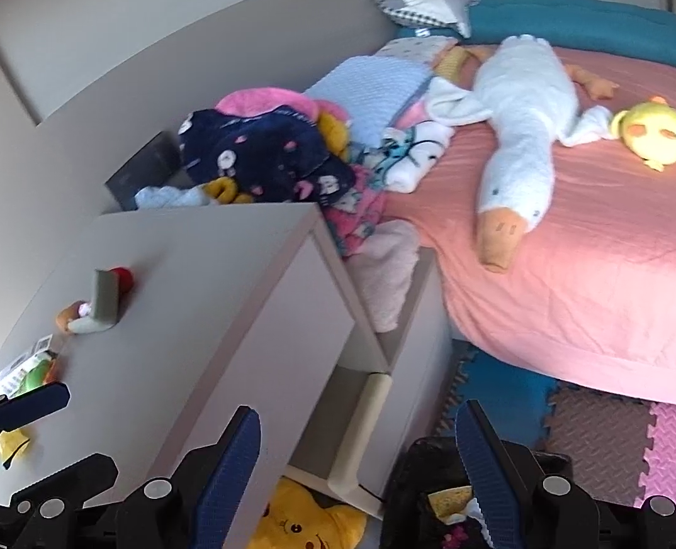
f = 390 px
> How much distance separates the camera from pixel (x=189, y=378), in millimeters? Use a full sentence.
From where the picture was taken, pixel (x=189, y=378) is about 272 millimeters away.
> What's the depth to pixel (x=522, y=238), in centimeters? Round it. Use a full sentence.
The distance from the camera to pixel (x=522, y=238) is 64 centimeters.
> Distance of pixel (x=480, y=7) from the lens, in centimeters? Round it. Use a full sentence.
Pixel (x=480, y=7) is at a depth of 136 centimeters.
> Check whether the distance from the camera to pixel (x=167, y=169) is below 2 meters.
yep
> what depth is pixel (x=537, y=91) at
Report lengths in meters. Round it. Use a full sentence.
The depth of pixel (x=537, y=91) is 0.73 meters.
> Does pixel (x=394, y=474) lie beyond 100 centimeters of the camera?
nope
